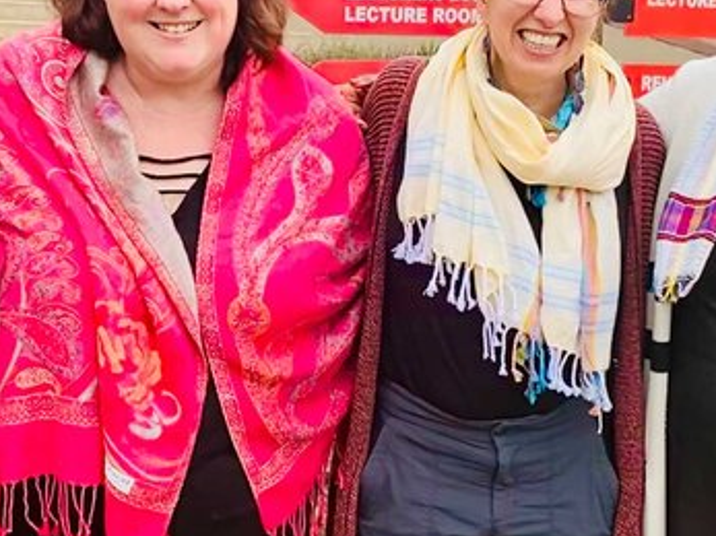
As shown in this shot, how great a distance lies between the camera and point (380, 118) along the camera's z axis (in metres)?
2.61

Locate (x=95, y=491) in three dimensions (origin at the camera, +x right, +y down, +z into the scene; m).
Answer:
(-0.46, 0.39, 2.33)

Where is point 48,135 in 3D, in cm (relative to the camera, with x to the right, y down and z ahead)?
(-54, -23, 228)

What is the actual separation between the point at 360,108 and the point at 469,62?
315 mm

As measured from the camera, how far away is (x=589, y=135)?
7.73 ft

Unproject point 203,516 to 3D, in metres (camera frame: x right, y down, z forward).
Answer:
(-0.27, 0.44, 2.35)

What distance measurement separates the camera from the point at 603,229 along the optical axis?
243 centimetres

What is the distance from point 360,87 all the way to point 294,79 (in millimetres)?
348

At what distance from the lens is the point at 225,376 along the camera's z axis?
7.59ft

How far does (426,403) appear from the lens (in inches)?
97.1

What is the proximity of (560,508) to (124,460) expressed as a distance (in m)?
0.80

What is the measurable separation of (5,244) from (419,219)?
2.45 feet

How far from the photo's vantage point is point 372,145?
103 inches

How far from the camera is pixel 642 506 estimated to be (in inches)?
101

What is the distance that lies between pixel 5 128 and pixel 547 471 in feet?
3.79

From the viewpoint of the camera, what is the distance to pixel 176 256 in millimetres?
2265

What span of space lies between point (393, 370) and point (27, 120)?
2.68 ft

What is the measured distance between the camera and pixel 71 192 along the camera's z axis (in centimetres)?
226
